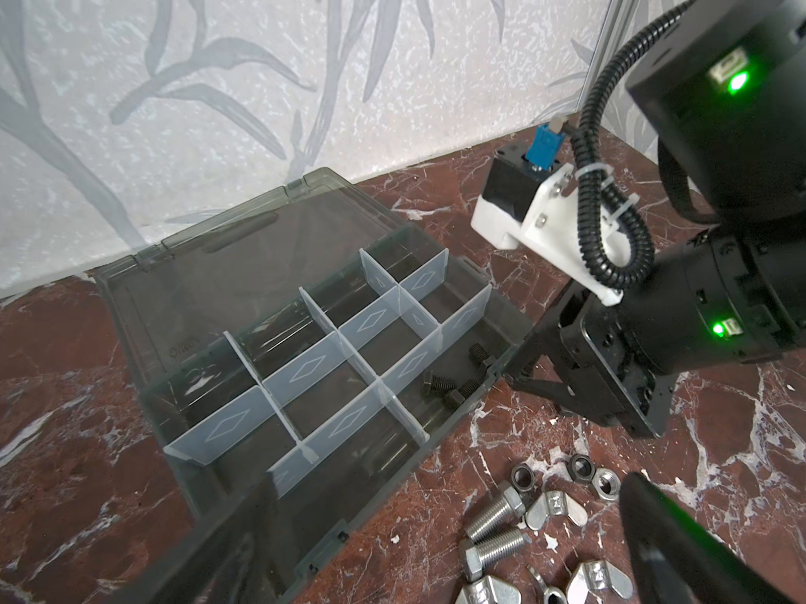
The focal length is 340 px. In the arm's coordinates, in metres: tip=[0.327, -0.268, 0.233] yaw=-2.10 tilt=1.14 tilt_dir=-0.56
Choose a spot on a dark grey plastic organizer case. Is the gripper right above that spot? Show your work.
Dark grey plastic organizer case: pixel (290, 313)
Where the gripper would land: (430, 556)
Gap right in the picture: about -0.148 m
Gap up in the picture: about 0.188 m
Picture right, in the arm's axes = (cos(yaw), sin(yaw)) = (cos(-2.10), sin(-2.10)) = (-0.505, -0.863)
Picture up, in the arm's axes = (-sin(yaw), cos(yaw)) = (0.863, -0.505)
Move = gap right * picture right + gap up * picture up = -0.148 * (-0.505, -0.863) + 0.188 * (0.863, -0.505) = (0.237, 0.033) m
New position = tip + move = (0.327, -0.268) + (0.237, 0.033) = (0.564, -0.235) m
Distance to move = sqrt(0.237^2 + 0.033^2) = 0.239 m
Lined up (within 0.02 m)? 0.239 >= 0.02, so no
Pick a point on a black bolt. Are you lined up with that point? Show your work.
Black bolt: pixel (438, 384)
Where the gripper would land: (430, 556)
Gap right in the picture: about 0.004 m
Gap up in the picture: about 0.126 m
Picture right, in the arm's axes = (cos(yaw), sin(yaw)) = (cos(-2.10), sin(-2.10)) = (-0.505, -0.863)
Picture up, in the arm's axes = (-sin(yaw), cos(yaw)) = (0.863, -0.505)
Move = gap right * picture right + gap up * picture up = 0.004 * (-0.505, -0.863) + 0.126 * (0.863, -0.505) = (0.107, -0.067) m
New position = tip + move = (0.327, -0.268) + (0.107, -0.067) = (0.434, -0.335) m
Distance to move = sqrt(0.107^2 + (-0.067)^2) = 0.126 m
Lined up (within 0.02 m)? 0.126 >= 0.02, so no
